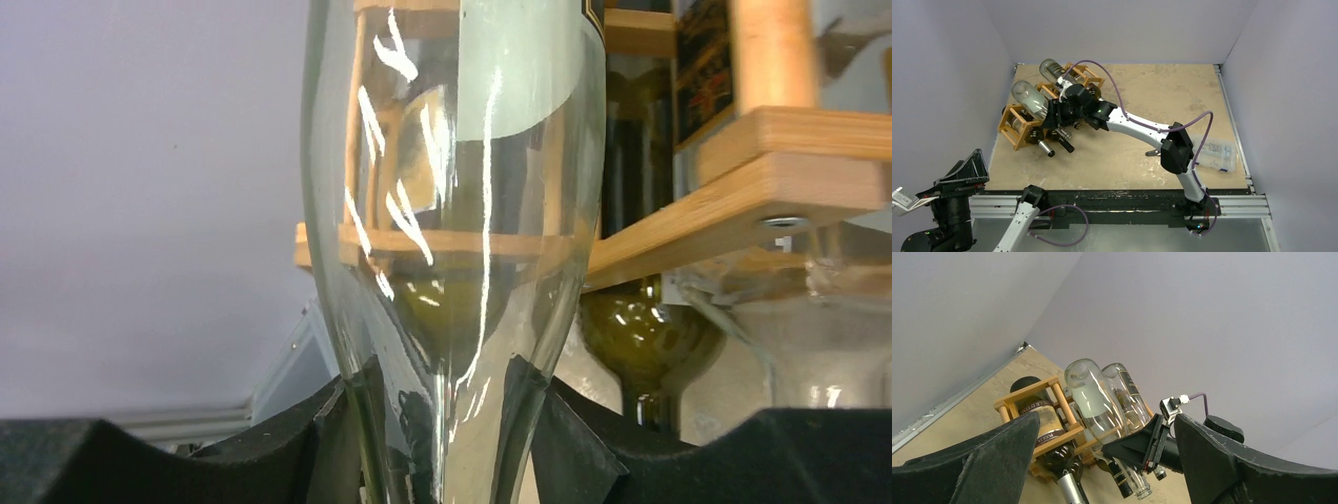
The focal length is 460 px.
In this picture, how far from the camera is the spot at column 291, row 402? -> roughly 0.595 m
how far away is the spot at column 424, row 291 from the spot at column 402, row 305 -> roughly 0.006 m
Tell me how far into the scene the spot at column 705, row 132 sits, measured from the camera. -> roughly 0.158 m
